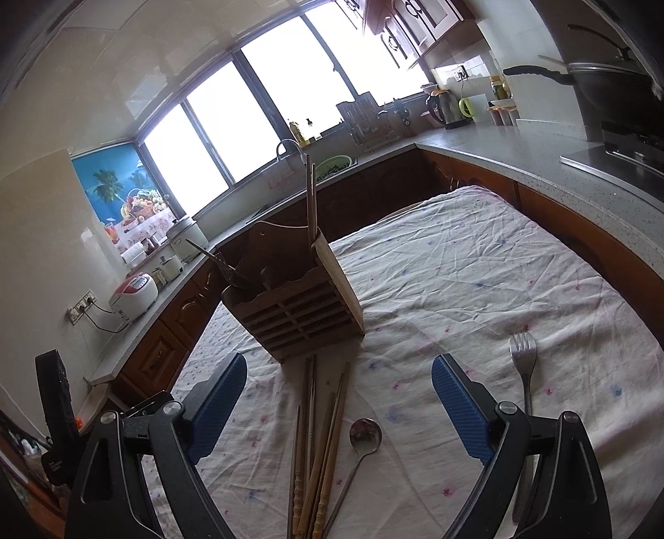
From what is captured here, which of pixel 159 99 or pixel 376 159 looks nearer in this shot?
pixel 376 159

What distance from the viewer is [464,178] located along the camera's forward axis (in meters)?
0.750

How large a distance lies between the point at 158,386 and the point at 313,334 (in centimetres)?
100.9

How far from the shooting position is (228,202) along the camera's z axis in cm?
197.3

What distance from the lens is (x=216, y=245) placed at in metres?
1.560

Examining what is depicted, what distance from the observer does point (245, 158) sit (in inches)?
75.88

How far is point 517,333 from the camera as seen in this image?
0.691ft

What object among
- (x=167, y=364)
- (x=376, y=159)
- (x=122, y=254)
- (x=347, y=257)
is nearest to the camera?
(x=347, y=257)

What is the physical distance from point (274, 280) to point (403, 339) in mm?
168

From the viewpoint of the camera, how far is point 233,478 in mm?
219

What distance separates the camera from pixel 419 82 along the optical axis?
57.09 inches

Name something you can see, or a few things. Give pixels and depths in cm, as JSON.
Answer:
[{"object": "metal spoon", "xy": [361, 444], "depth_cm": 19.9}, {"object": "metal fork", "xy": [524, 373], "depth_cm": 16.9}]

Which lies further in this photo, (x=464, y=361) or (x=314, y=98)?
(x=314, y=98)

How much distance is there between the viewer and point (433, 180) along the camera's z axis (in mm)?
1157

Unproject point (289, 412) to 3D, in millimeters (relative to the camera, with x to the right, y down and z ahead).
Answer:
(-58, 153, 277)

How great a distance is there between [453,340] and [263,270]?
0.751ft

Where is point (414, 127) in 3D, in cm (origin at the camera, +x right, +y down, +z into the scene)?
(51.2, -104.8, 141.6)

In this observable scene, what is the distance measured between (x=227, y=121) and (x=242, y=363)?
2357mm
